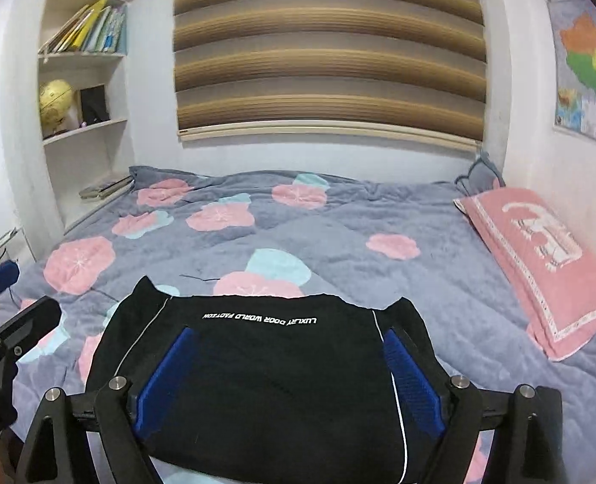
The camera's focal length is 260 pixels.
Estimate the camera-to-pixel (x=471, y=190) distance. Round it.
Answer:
Approximately 91cm.
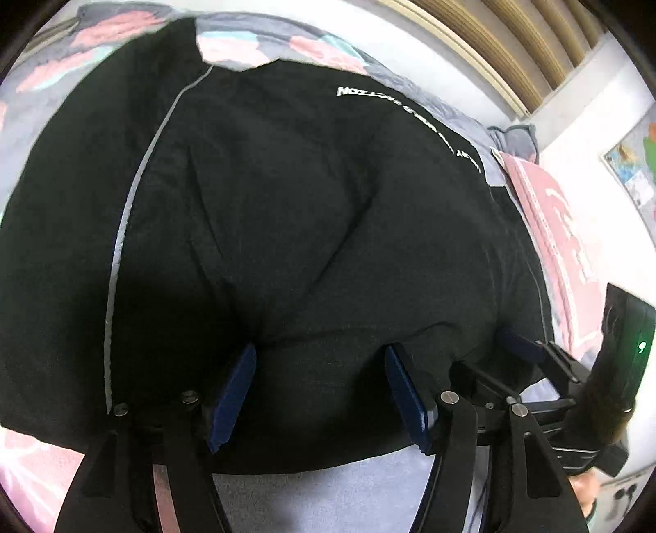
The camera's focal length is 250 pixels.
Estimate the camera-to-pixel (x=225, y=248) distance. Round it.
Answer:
Approximately 11cm.
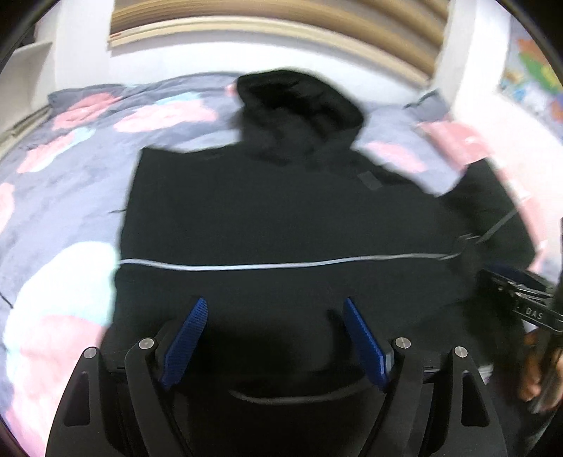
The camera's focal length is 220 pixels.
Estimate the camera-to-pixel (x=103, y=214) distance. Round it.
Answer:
Approximately 19cm.
